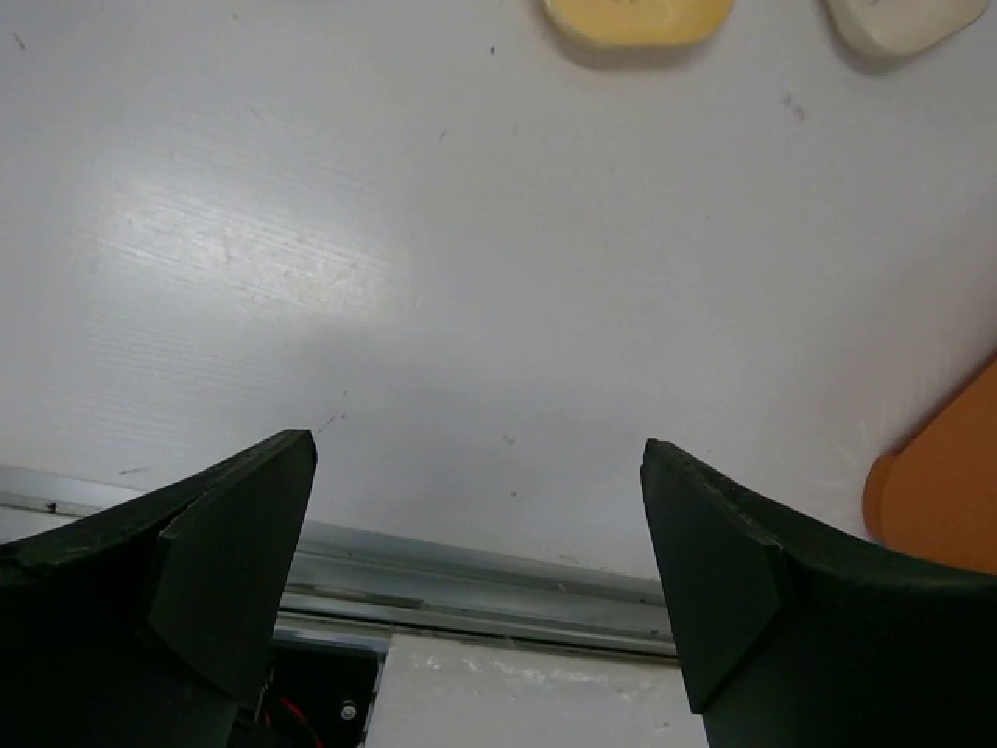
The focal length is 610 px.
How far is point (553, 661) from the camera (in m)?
0.456
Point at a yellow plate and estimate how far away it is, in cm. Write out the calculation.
Location: (600, 22)
Edges: (555, 23), (722, 23)
Apparent size = 722 − 555 = 167 px
Physical size ≈ 11.7 cm
Distance from the camera = focal length × physical size ÷ apparent size = 610 × 11.7 ÷ 167 = 42.7 cm
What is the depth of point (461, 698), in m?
0.439
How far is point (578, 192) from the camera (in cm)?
43.1
